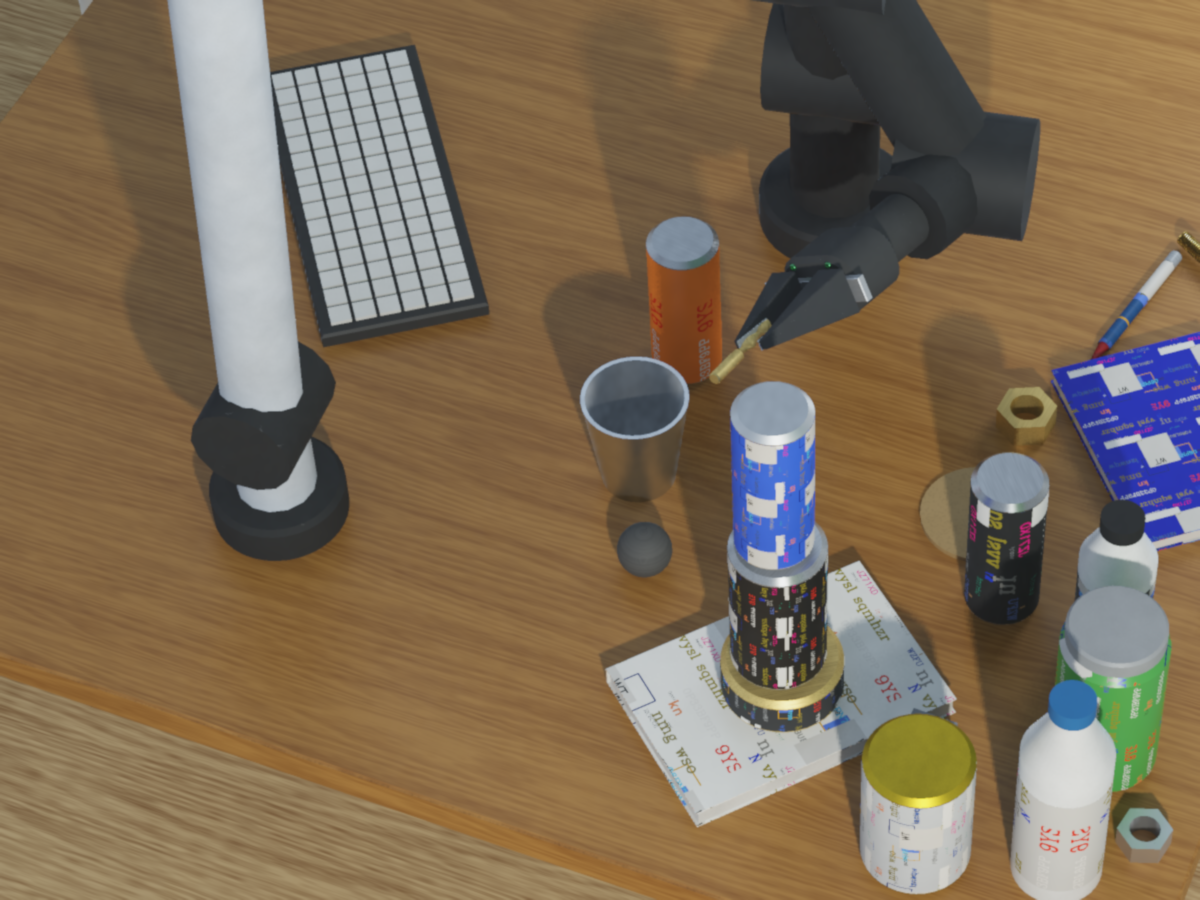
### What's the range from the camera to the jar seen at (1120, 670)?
220 cm

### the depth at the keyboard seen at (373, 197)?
268 cm

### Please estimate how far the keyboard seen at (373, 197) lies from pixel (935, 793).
76 cm

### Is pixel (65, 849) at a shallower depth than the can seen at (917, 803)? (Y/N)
N

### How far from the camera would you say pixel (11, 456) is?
254 cm

